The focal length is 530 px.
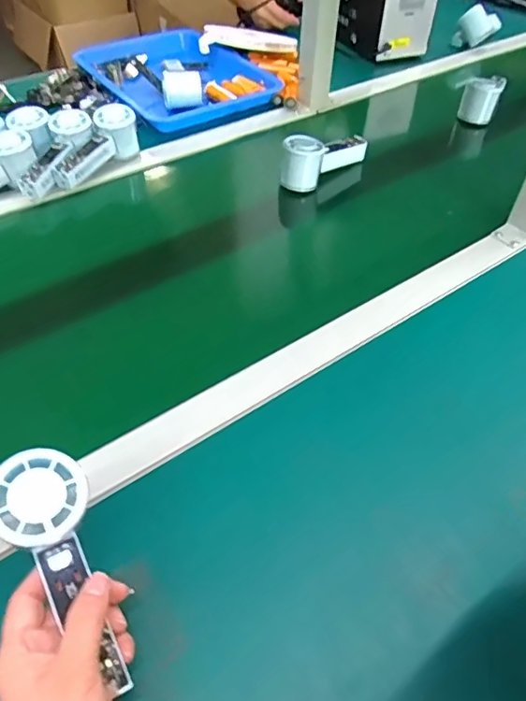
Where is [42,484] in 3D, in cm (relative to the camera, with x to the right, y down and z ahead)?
(-13.7, 8.3, 32.8)

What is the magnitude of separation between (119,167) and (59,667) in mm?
680

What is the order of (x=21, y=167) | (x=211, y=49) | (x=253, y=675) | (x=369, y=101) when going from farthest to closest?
(x=369, y=101), (x=211, y=49), (x=21, y=167), (x=253, y=675)

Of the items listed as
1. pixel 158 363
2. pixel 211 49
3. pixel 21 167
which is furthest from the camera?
pixel 158 363

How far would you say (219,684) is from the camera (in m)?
0.340

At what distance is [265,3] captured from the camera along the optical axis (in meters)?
1.082

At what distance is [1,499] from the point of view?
0.317 metres

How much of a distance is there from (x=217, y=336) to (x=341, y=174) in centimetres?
61.0

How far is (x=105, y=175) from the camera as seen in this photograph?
0.779 m

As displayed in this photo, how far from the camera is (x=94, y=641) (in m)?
0.296

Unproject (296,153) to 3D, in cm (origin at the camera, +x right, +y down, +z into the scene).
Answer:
(4.4, -26.1, 70.0)

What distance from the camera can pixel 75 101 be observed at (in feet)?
2.828

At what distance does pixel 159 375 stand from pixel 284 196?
0.659 meters

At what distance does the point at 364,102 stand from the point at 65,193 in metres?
0.663

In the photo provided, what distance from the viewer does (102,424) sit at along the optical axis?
124.7 centimetres

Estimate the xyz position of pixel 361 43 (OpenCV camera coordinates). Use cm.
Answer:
(19.2, -59.8, 102.8)

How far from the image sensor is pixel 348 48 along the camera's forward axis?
1.069 m

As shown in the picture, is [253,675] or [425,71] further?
[425,71]

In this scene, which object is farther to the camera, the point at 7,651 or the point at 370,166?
the point at 370,166

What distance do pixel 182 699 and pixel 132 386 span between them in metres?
0.974

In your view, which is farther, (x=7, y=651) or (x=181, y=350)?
(x=181, y=350)

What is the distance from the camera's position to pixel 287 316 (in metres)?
1.292

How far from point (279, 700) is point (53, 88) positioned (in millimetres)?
939
